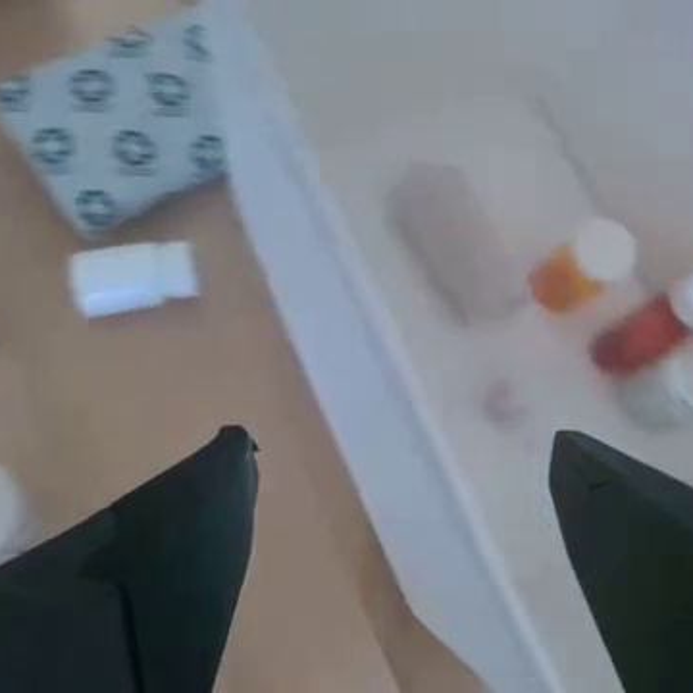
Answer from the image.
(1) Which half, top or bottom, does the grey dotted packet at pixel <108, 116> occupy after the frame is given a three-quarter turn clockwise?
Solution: Bottom
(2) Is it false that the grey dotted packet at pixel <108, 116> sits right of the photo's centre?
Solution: Yes
